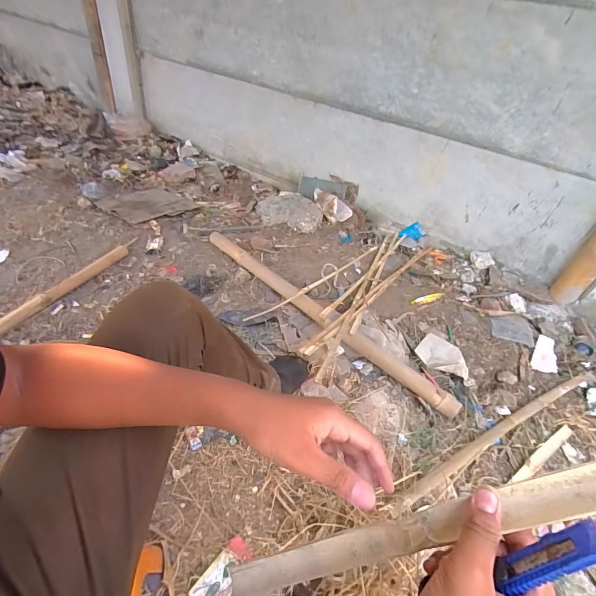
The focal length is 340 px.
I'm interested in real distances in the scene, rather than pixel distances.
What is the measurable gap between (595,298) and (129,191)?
6.043 ft

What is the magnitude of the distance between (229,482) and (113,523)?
38.8cm

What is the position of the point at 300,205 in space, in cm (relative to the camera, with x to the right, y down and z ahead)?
(1.0, -38.7, 138.9)

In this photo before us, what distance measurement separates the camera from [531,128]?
41.82 inches

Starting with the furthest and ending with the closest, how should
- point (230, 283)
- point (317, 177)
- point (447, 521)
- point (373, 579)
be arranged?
point (317, 177)
point (230, 283)
point (373, 579)
point (447, 521)

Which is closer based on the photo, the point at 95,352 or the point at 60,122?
the point at 95,352

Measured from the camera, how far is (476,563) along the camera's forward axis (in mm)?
226

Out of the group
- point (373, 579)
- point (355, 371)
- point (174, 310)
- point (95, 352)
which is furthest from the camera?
point (355, 371)

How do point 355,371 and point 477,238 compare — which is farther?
point 477,238

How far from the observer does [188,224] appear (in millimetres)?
1359

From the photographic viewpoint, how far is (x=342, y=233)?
55.70 inches

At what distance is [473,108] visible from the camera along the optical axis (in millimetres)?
1110

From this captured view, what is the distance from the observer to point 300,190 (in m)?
1.672

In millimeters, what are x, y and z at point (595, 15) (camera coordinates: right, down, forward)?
(755, -721, 847)

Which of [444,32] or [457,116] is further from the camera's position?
[457,116]

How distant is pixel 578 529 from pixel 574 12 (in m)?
1.230

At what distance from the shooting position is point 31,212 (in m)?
1.220

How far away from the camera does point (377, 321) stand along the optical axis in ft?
3.533

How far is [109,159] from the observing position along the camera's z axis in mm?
1648

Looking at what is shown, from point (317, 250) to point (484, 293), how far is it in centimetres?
63.0

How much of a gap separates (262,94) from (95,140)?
92.9cm

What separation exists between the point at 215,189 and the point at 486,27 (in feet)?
3.934

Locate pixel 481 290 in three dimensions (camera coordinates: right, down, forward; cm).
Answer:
(66.6, -3.0, 123.7)
